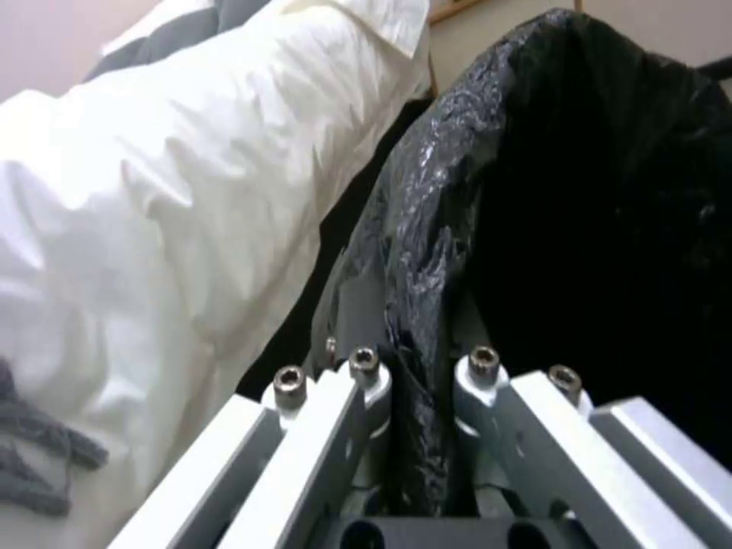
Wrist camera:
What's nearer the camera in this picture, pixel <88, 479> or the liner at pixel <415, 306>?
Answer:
The liner at pixel <415, 306> is nearer.
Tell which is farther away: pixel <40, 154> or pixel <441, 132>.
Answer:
My answer is pixel <40, 154>.
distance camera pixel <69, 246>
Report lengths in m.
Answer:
0.278 m, roughly.
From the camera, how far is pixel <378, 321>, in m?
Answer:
The depth is 0.107 m.
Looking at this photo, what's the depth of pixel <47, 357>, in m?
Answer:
It's 0.260 m away.
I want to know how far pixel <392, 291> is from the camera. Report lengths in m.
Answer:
Its depth is about 0.107 m.
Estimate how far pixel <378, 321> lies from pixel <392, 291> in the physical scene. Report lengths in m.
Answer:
My estimate is 0.008 m.
